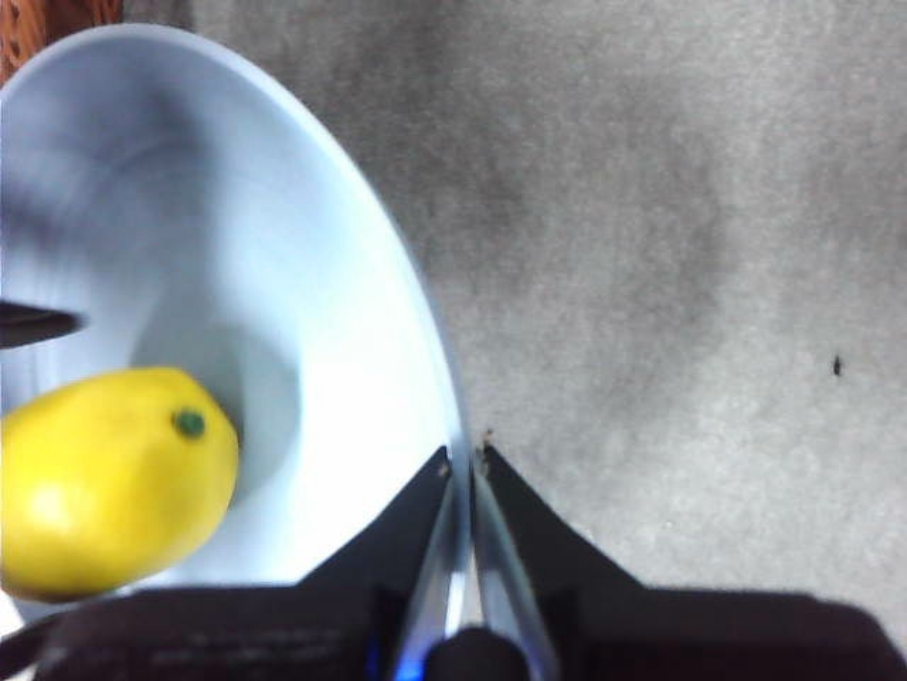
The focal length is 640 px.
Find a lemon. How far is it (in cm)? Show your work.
Location: (121, 460)
Endpoints: (119, 372), (119, 585)
Span in pixels = 585 - 372 = 213 px
True span ≈ 5.5 cm
Distance from the camera = focal length × true span / span in pixels = 640 × 5.5 / 213 = 16.5 cm
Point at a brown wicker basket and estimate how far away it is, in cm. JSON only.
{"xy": [33, 24], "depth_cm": 23.3}
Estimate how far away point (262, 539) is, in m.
0.18
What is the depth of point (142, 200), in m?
0.18
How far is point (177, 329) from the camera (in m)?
0.19
